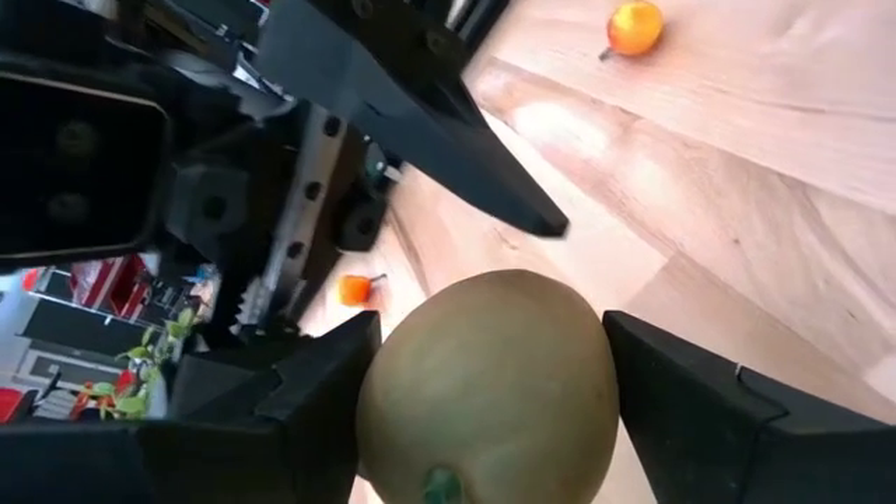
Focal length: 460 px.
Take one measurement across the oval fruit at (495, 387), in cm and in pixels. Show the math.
Actual size ≈ 4.8 cm
Edges: (363, 387), (616, 387)
Size in the image = 616 − 363 = 253 px
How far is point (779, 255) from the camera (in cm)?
16.7
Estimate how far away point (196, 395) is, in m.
0.128
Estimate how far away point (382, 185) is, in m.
0.522
